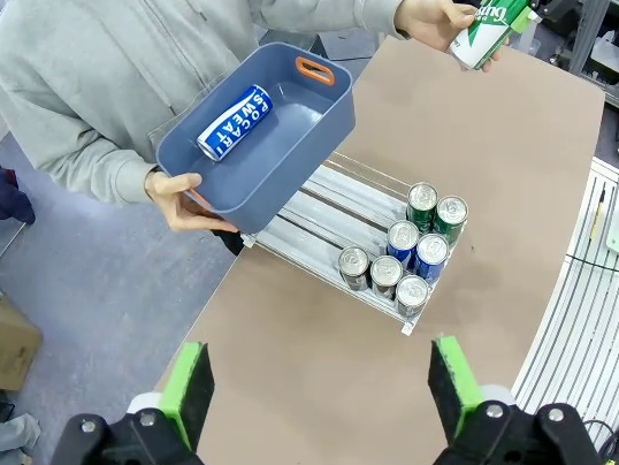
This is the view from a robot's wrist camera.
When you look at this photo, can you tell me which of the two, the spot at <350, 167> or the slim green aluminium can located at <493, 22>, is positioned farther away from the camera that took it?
The spot at <350, 167>
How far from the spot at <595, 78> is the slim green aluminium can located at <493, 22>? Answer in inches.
70.5 inches
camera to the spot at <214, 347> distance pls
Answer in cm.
78.3 centimeters
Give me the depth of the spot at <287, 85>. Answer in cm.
69.6 centimeters
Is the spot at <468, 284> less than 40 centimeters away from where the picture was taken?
No
